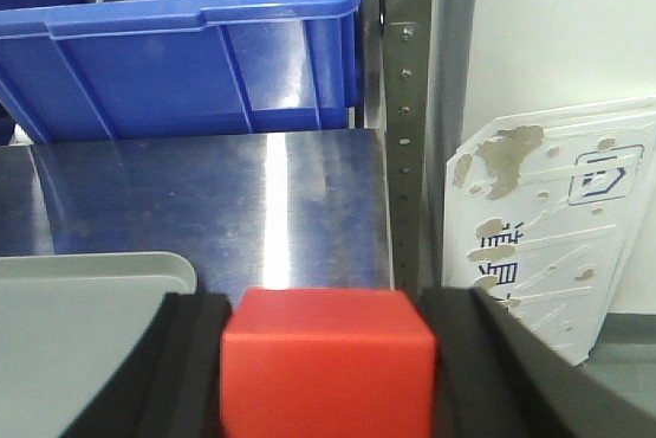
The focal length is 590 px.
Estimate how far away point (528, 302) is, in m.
1.030
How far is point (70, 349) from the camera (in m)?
0.400
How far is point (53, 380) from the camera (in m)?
0.385
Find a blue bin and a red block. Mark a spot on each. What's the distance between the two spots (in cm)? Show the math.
Blue bin: pixel (240, 44), depth ≈ 48.1 cm
Red block: pixel (326, 374), depth ≈ 8.9 cm
Offset in the image plane ≈ 15.0 cm
Depth offset = 48.1 − 8.9 = 39.2 cm
Distance = √(offset in the image plane² + depth offset²) = √(15.0² + 39.2²) = 42.0 cm
